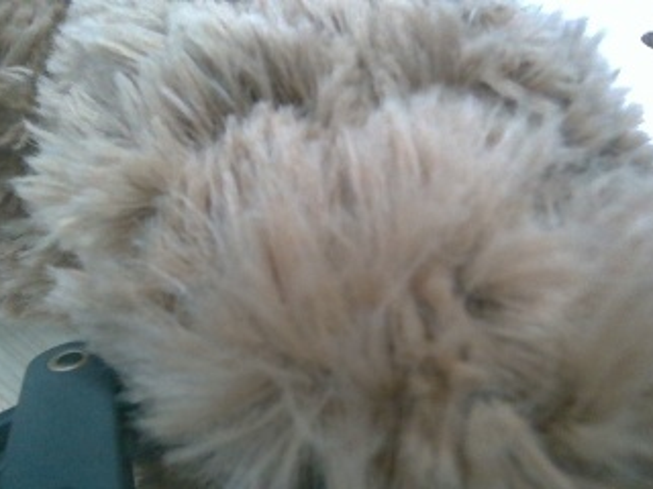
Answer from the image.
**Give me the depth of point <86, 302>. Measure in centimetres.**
Looks like 7.7 centimetres.

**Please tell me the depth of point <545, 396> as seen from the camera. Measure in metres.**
I'd estimate 0.062 metres.

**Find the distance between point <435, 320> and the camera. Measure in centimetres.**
The depth is 6.4 centimetres.

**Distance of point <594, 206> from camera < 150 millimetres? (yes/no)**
Yes.

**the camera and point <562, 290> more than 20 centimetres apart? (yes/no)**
No.

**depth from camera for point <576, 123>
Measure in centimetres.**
The camera is 7.4 centimetres from point <576, 123>.

